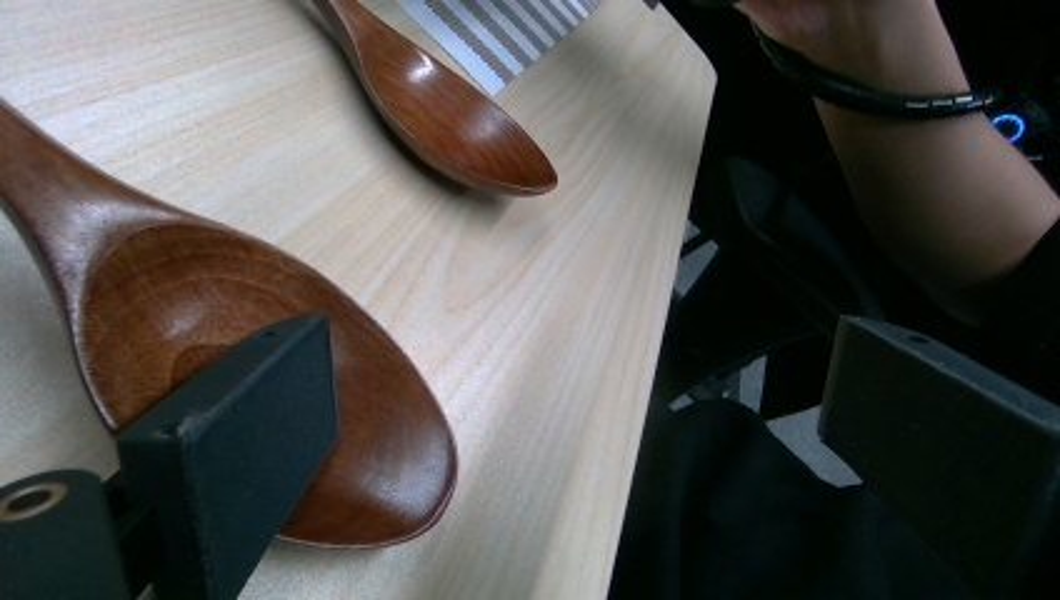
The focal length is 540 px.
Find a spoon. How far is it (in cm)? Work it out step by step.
Pixel: (453, 128)
Edge pixels: (341, 43), (541, 193)
Span in pixels = √((541 - 341)² + (193 - 43)²) = 250 px
Physical span ≈ 6.8 cm
Distance from the camera = focal length · physical span / span in pixels = 540 · 6.8 / 250 = 14.7 cm
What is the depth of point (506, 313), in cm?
14.8
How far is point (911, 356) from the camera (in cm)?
8.1
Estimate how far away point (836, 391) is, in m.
0.097
